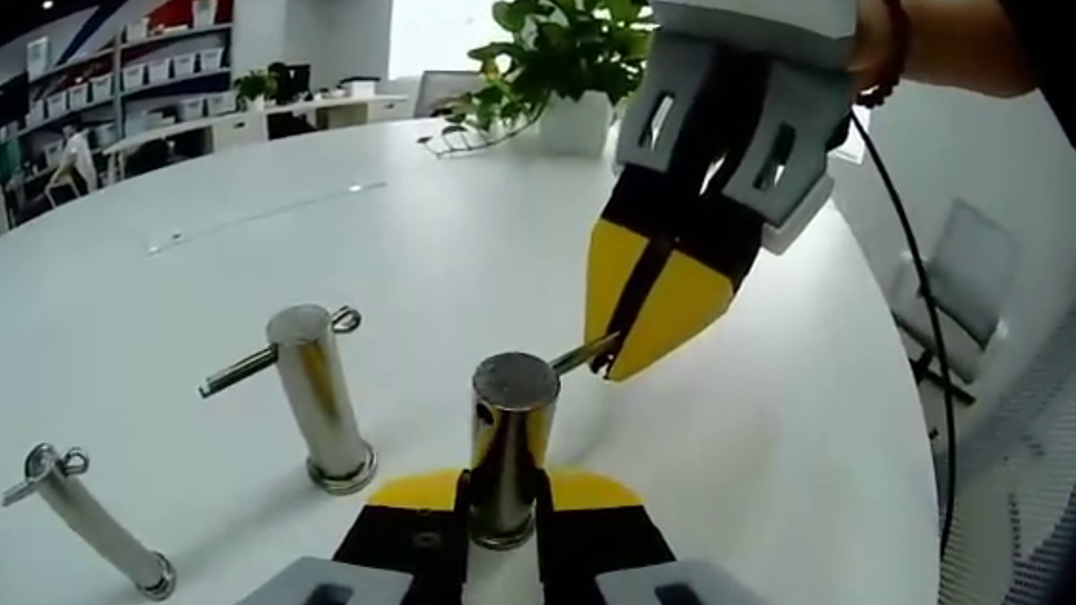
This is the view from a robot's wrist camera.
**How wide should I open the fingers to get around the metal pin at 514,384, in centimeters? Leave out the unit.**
1.8

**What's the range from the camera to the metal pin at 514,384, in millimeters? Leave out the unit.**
90

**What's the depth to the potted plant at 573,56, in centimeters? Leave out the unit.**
59.7

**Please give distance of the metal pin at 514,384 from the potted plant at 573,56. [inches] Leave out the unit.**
26.4

